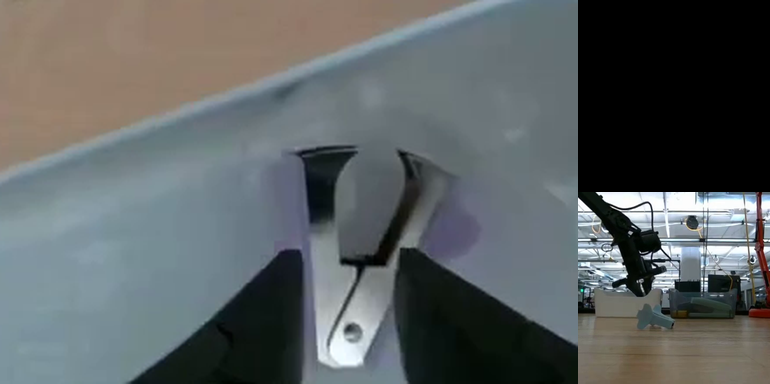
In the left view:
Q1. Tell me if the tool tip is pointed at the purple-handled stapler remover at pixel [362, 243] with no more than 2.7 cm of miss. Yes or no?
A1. Yes.

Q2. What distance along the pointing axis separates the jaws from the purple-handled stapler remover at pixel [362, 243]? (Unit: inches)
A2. Approx. 1.4 in.

